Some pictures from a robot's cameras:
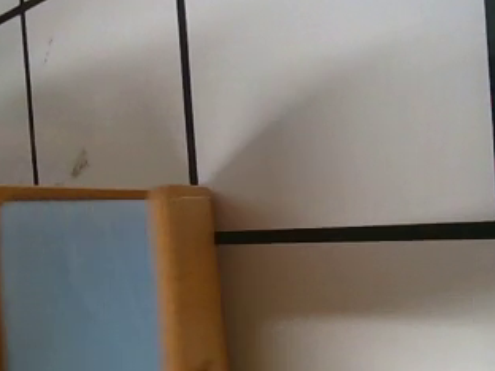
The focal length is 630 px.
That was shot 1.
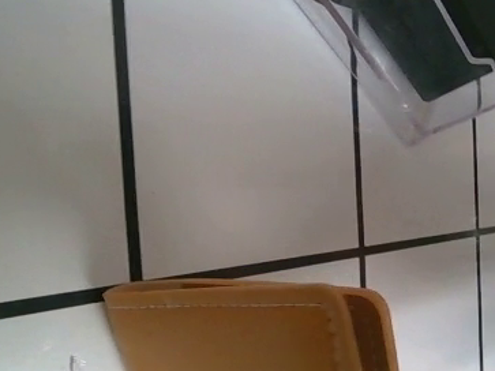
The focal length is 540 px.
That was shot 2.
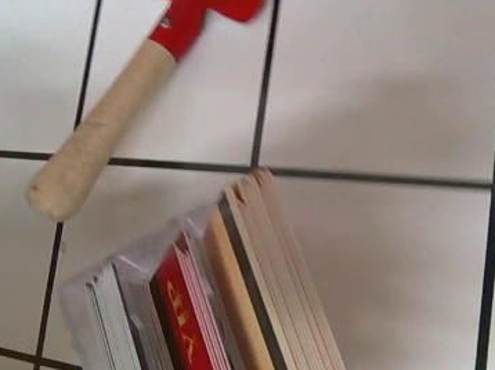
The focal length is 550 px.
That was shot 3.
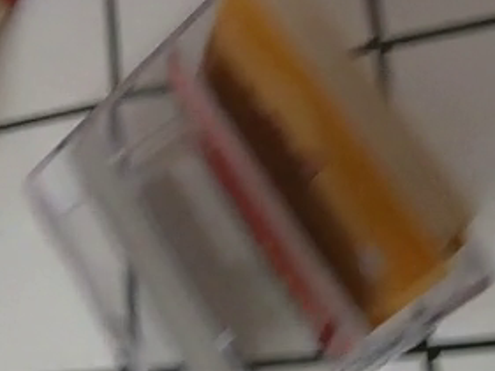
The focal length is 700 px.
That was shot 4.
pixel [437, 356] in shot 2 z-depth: 9.8 in
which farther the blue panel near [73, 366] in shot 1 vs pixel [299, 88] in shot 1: Pixel [299, 88] in shot 1
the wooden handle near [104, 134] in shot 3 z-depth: 9.3 in
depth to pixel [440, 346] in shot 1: 5.7 in
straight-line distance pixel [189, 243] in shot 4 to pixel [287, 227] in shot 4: 3.1 in
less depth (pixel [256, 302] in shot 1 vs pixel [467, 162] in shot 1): Pixel [467, 162] in shot 1
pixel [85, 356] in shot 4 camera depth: 10.0 in
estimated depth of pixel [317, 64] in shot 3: 9.3 in
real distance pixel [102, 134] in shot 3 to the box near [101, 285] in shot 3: 2.8 in
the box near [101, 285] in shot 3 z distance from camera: 7.6 in
